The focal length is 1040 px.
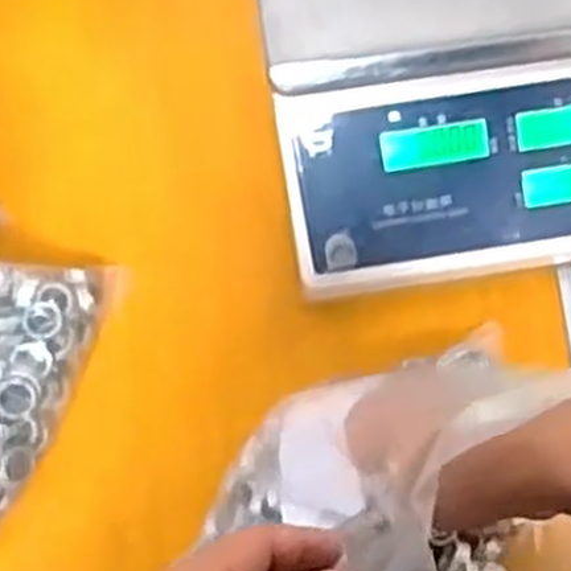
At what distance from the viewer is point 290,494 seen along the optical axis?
0.531m

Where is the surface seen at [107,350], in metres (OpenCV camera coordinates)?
(-0.098, 0.037, 0.603)

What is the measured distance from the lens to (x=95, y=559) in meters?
0.590

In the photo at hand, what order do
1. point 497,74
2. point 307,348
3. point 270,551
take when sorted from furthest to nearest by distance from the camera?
point 307,348, point 497,74, point 270,551

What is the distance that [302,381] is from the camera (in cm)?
58.7

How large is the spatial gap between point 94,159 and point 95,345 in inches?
4.37

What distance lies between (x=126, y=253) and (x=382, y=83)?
184 millimetres

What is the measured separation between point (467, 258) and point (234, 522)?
0.613 feet

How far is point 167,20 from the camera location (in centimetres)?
64.2

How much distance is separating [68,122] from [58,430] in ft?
0.601

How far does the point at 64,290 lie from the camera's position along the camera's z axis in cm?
59.3

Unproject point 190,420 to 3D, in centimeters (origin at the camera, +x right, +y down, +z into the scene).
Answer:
(-5.2, 7.6, 59.4)

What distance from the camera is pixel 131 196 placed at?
62.3 centimetres

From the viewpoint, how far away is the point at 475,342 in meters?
0.571

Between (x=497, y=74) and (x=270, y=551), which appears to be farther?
(x=497, y=74)

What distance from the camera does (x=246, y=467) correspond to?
55.0cm

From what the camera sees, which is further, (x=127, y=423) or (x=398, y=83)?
(x=127, y=423)

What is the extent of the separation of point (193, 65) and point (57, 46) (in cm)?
8.6

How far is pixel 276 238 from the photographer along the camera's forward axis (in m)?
0.604

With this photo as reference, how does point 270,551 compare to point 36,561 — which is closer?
point 270,551

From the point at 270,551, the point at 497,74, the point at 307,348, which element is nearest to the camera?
the point at 270,551

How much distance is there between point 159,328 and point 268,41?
0.176 m

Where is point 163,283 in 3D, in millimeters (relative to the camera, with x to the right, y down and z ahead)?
(-69, -1, 611)
